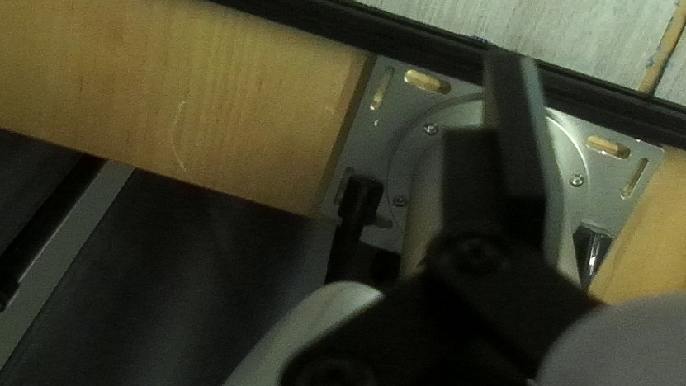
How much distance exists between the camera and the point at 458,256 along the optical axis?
105 millimetres

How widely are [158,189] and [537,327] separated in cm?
84.1

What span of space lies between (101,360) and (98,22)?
313 mm

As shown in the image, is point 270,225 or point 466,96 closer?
point 466,96

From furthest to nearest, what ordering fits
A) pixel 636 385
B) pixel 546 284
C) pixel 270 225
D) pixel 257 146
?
pixel 270 225 > pixel 257 146 > pixel 546 284 > pixel 636 385

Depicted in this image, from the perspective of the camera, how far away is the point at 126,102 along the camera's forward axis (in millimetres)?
575

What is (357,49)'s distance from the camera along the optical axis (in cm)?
52.9

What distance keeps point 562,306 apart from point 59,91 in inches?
20.76

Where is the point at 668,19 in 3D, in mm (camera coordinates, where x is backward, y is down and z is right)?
(-495, -100, 188)

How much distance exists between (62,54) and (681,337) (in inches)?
21.16

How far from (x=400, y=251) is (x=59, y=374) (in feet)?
0.992

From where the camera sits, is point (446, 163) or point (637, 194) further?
point (637, 194)

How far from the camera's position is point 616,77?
518 millimetres

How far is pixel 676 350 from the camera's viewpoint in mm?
75

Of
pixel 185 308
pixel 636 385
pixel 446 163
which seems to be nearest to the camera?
pixel 636 385

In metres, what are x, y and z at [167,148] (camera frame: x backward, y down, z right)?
(-0.589, -0.030, -0.112)

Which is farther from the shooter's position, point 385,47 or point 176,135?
point 176,135

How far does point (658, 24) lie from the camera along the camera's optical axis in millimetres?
496

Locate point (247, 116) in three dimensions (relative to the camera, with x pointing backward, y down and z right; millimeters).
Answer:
(-567, -49, -60)

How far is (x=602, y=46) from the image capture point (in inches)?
20.04

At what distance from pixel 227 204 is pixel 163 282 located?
4.71 inches

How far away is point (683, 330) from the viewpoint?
0.250ft

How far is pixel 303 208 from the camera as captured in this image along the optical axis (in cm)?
59.7
